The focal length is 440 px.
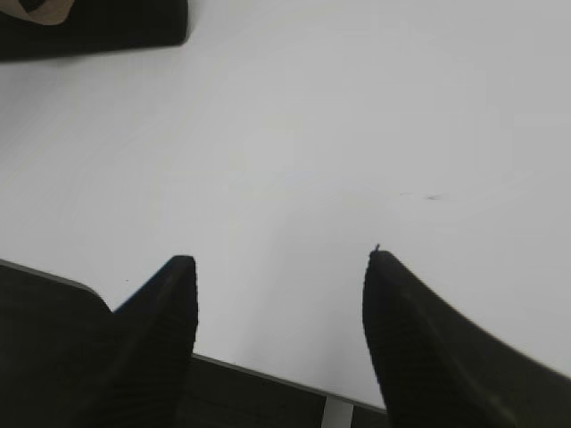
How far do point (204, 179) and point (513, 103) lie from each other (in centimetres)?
31.6

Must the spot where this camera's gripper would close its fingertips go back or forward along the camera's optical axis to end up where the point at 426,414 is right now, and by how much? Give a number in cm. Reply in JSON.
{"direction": "back", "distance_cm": 4.2}

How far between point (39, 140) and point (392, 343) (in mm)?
373

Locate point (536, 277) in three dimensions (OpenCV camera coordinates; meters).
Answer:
(0.196, 0.063, 0.347)

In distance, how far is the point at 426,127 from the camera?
41.8 cm

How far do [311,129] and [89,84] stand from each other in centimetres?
21.3

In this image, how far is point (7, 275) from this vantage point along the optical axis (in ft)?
3.116

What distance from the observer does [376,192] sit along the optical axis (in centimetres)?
37.6

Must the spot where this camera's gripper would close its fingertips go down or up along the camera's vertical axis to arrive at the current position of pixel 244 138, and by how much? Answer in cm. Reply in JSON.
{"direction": "up", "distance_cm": 7.9}

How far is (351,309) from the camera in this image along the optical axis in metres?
0.321

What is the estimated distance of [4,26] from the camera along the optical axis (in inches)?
15.96

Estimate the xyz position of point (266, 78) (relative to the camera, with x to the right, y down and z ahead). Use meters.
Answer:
(-0.021, -0.118, 0.434)

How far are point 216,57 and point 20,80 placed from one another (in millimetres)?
183

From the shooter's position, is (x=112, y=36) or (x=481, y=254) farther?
(x=112, y=36)

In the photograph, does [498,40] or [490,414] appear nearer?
[490,414]

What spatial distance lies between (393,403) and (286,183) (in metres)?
0.281

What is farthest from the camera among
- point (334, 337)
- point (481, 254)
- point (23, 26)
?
point (23, 26)

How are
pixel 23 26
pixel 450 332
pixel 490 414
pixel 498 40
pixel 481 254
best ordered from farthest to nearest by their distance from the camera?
pixel 498 40 → pixel 23 26 → pixel 481 254 → pixel 450 332 → pixel 490 414

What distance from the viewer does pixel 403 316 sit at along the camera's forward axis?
0.091 m

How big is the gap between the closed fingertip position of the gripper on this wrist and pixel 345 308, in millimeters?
212

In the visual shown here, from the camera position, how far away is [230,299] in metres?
0.318

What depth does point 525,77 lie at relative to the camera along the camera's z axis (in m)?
0.464

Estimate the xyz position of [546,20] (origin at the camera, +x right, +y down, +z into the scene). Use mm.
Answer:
(301, -206, 512)

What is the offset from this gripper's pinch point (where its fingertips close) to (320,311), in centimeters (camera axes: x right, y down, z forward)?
(2.5, 5.7, 19.7)

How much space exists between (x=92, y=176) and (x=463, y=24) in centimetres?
42.3

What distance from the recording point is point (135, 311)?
0.087 metres

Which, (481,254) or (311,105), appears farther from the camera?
(311,105)
